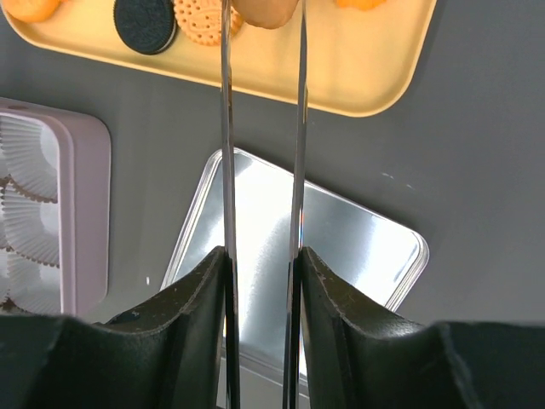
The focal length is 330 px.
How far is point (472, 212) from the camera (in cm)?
24.4
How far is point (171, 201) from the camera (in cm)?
28.1
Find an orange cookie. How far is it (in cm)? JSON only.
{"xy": [197, 16], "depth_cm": 22.8}
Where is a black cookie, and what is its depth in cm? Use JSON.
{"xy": [146, 25], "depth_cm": 23.2}
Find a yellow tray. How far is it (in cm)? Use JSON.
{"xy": [364, 54], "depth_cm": 22.5}
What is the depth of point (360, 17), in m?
0.219
